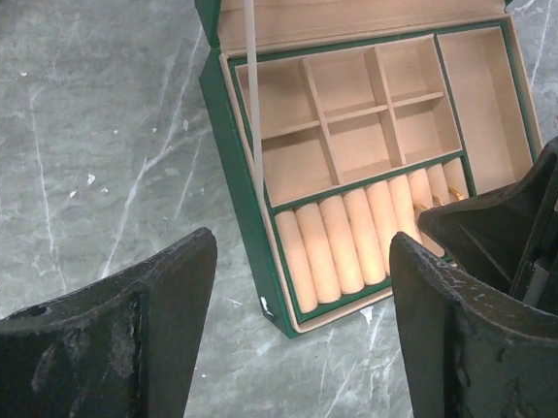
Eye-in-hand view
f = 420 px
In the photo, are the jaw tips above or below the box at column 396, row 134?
Below
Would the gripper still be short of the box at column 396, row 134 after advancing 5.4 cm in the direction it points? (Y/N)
Y
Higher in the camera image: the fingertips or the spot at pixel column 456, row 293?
The fingertips
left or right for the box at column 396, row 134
Right
